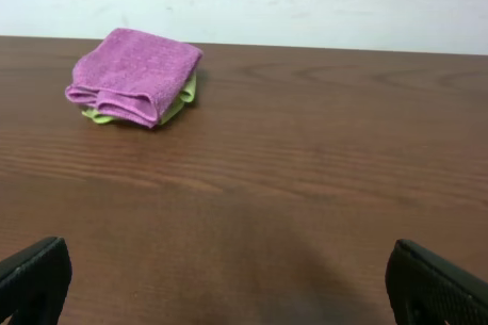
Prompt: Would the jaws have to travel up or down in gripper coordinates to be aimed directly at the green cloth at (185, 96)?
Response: down

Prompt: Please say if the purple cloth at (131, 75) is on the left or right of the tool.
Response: left

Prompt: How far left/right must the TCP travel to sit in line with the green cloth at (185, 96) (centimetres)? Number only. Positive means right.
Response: -4.8

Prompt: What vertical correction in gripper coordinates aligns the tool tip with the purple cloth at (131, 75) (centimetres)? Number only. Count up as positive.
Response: -4.2

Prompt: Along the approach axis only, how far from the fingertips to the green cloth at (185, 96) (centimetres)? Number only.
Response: 32.4

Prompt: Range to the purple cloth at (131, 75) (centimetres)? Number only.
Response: 39.8

